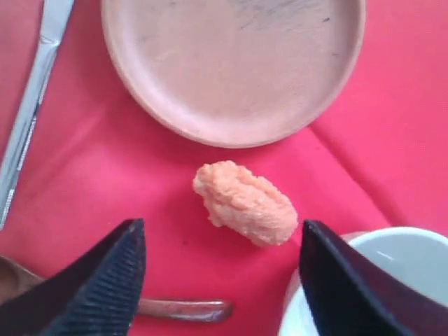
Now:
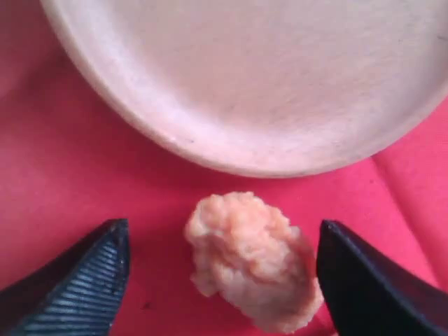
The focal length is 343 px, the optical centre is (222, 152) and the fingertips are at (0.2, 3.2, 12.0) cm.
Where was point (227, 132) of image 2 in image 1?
[217, 124]
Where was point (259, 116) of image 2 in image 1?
[235, 114]
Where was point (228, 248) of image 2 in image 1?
[216, 192]
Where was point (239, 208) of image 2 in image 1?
[217, 168]
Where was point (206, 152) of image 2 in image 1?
[205, 136]
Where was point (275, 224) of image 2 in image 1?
[243, 175]
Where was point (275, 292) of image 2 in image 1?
[250, 215]
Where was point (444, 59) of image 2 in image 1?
[338, 66]
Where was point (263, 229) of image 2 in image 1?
[234, 178]
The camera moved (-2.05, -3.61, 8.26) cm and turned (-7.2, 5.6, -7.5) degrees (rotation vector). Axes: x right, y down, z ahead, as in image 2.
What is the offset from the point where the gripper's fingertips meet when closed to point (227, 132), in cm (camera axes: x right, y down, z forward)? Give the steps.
Match in image 1: (217, 124)
Lens distortion: small
Without the rotation = (217, 124) rotated by (7.2, -5.6, 7.5) degrees = (190, 77)
Parallax in y = 77 − 132 = -55 px
Pixels from centre = 77 − 152 = -75 px
Depth = (focal length × move down − pixels from centre × move ahead) ÷ parallax = (343 × (-3.61) − (-75) × 8.26) ÷ (-55) = (-1238.23 − (-619.5)) ÷ (-55) = -618.73 ÷ (-55) = 11.2 cm
Right of the camera = (x − centre x) × depth ÷ focal length = (227 − 222) × 11.2 ÷ 343 = 0.2 cm
Down from the camera = (y − centre y) × depth ÷ focal length = (132 − 152) × 11.2 ÷ 343 = -0.7 cm
From the fingertips = (right, down, depth) − fingertips = (0.2, -0.7, 11.2) − (0.2, 3.2, 12.0) = (0.0, -3.9, -0.8) cm
Between the fingers? no
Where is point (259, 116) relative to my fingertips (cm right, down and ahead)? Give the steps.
Match in image 1: (235, 114)
Lens distortion: small
Without the rotation = (235, 114) rotated by (7.2, -5.6, 7.5) degrees = (209, 69)
Parallax in x = 209 − 259 = -50 px
Pixels from centre = 209 − 222 = -13 px
Depth = (focal length × move right − pixels from centre × move ahead) ÷ parallax = (343 × (-2.05) − (-13) × 8.26) ÷ (-50) = (-703.15 − (-107.38)) ÷ (-50) = -595.77 ÷ (-50) = 11.9 cm
Right of the camera = (x − centre x) × depth ÷ focal length = (259 − 222) × 11.9 ÷ 343 = 1.3 cm
Down from the camera = (y − centre y) × depth ÷ focal length = (116 − 152) × 11.9 ÷ 343 = -1.2 cm
From the fingertips = (right, down, depth) − fingertips = (1.3, -1.2, 11.9) − (0.2, 3.2, 12.0) = (1.1, -4.4, -0.1) cm
Between the fingers? no
